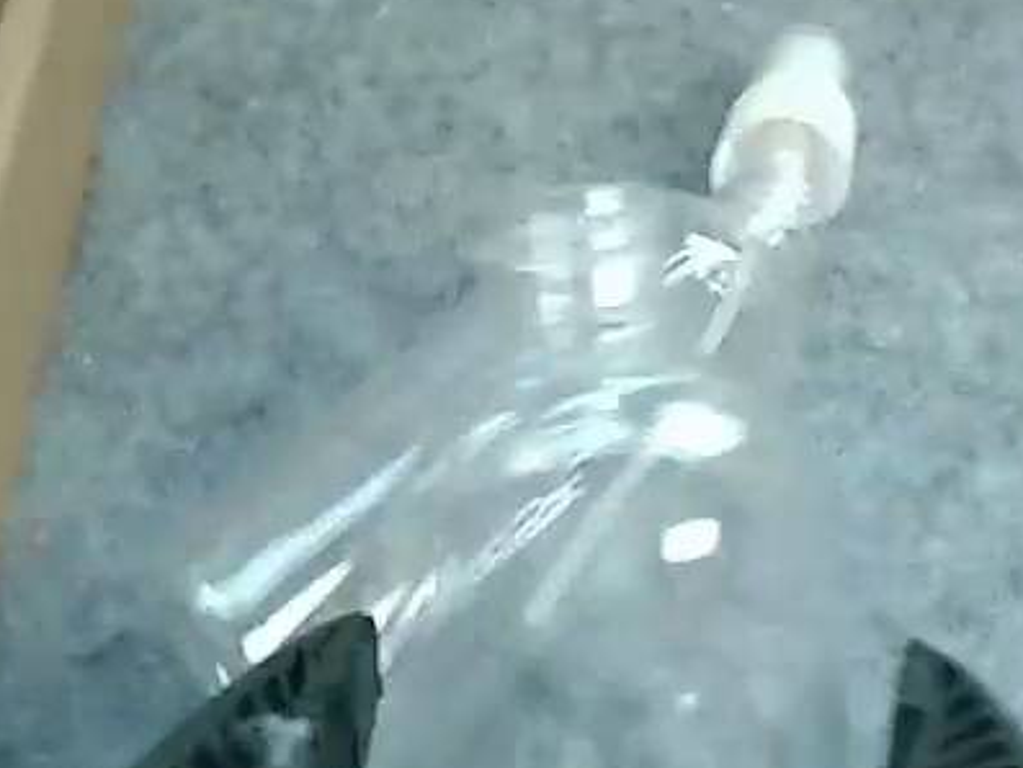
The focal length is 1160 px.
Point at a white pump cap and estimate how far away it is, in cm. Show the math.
Location: (797, 88)
Edge pixels: (736, 100), (857, 136)
Size in pixels = √((857 − 736)² + (136 − 100)²) = 126 px
Actual size ≈ 2.2 cm
Depth = focal length × actual size ÷ size in pixels = 1160 × 2.2 ÷ 126 = 20.3 cm
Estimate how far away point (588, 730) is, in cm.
16.0
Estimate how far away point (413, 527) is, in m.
0.168
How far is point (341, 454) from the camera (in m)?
0.175
